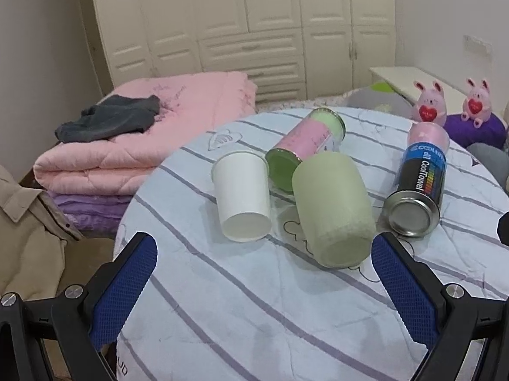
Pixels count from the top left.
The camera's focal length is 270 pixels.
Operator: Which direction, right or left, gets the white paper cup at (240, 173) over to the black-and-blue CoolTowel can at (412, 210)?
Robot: right
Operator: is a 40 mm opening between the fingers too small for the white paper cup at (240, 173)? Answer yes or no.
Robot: yes
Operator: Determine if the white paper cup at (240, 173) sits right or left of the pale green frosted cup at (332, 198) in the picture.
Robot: left
